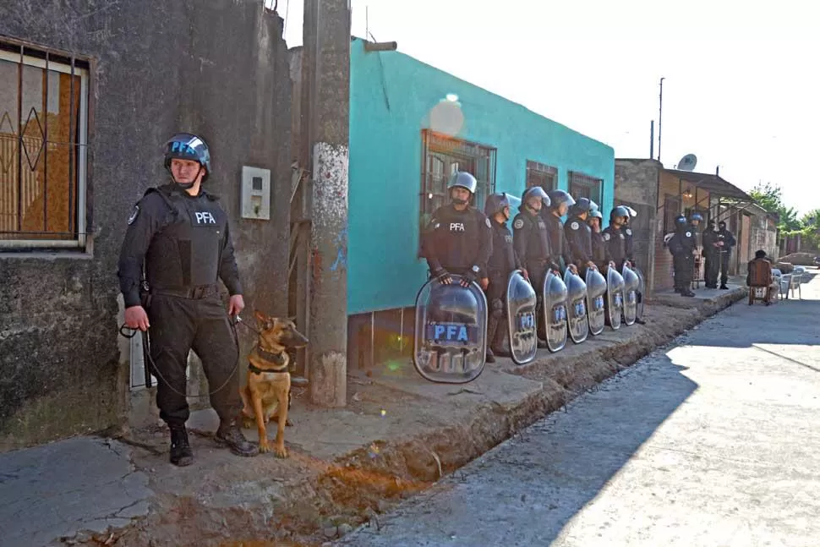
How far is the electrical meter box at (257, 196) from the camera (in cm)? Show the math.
Edge pixels: (255, 166), (254, 219)
True span ≈ 38.0 cm
Span in the image = √((255 − 254)² + (219 − 166)²) = 53 px
Focal length ≈ 690 px
Distance from the camera = focal length × true span ÷ span in the image = 690 × 38.0 ÷ 53 = 494.7 cm
